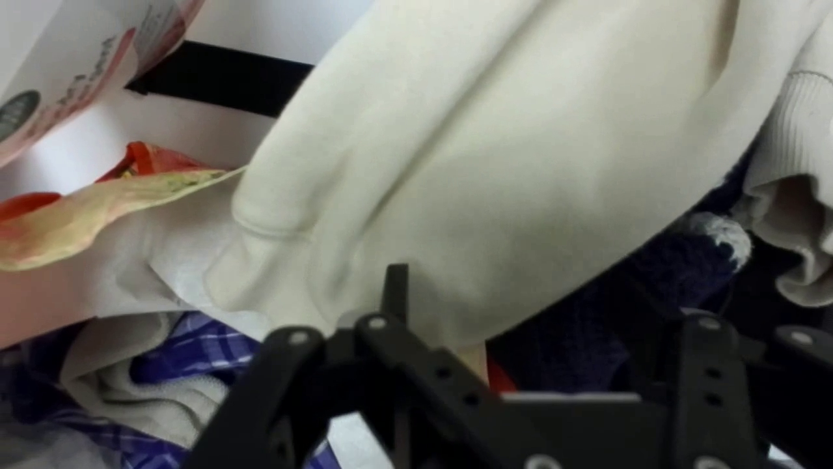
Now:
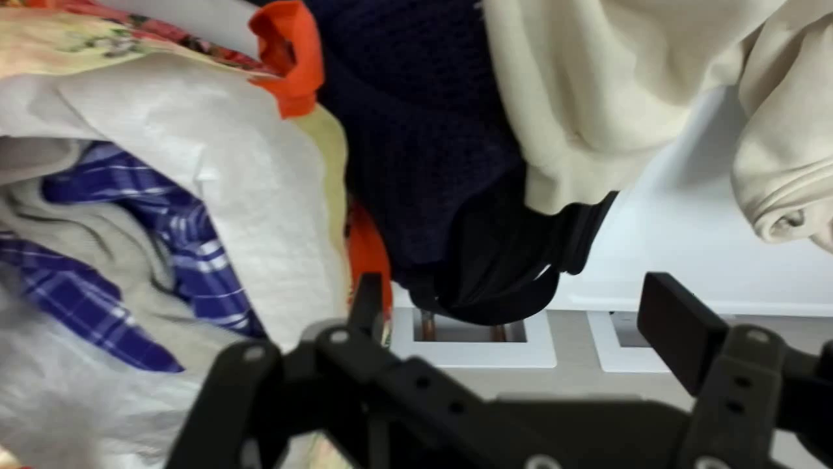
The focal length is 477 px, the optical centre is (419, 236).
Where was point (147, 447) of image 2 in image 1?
out of view
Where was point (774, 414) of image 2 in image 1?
on the gripper
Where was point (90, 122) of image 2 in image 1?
[177, 291]
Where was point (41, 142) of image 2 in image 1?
[132, 319]
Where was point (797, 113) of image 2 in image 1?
out of view
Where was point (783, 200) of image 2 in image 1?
out of view
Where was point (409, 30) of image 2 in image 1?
hidden
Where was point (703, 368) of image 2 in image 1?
on the gripper
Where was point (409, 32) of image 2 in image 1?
hidden
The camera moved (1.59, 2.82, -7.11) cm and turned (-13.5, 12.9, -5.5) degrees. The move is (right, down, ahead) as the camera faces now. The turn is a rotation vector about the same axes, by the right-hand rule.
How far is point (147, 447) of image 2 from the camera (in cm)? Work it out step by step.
Same point in image 1: out of view, so can't triangulate
Depth ≈ 48.1 cm
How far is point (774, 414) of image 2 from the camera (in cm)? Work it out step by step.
Same point in image 1: it moves with the camera, so can't triangulate
Depth ≈ 8.4 cm
